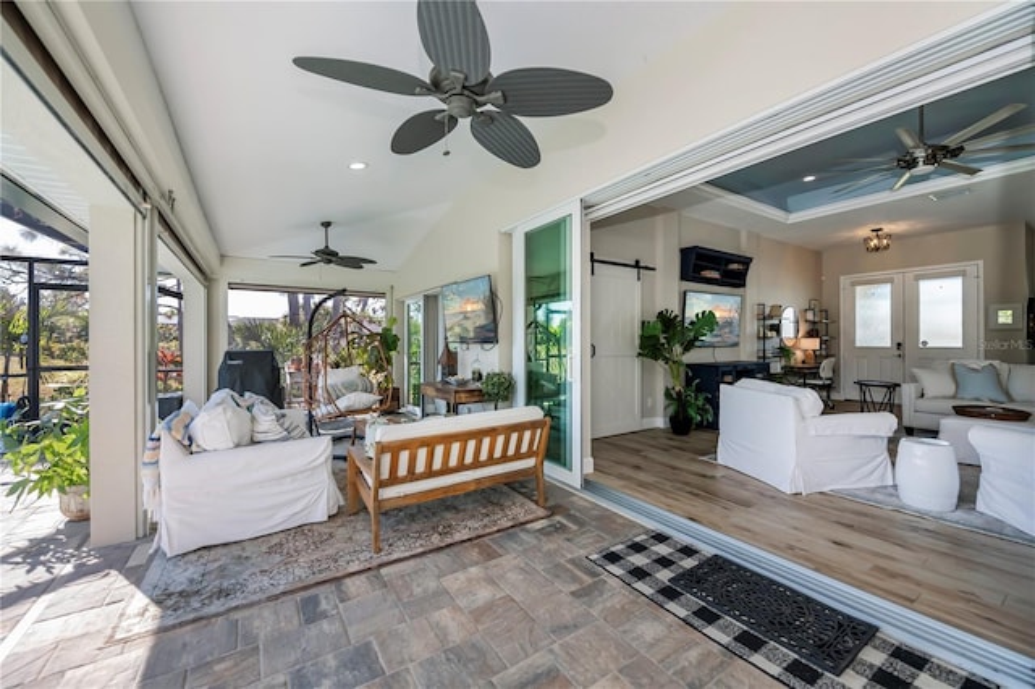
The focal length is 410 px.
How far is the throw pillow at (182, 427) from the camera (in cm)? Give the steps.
Edges: (197, 405), (173, 438)
True size ~ 26.0 cm
Size in pixels = sqrt((197 - 173)**2 + (438 - 405)**2) = 41 px
Depth = focal length * true size / size in pixels = 410 * 26.0 / 41 = 260.0 cm
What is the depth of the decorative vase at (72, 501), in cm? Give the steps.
Edges: (74, 486), (74, 521)
True size ~ 26.1 cm
Size in pixels = 521 - 486 = 35 px
Depth = focal length * true size / size in pixels = 410 * 26.1 / 35 = 305.7 cm
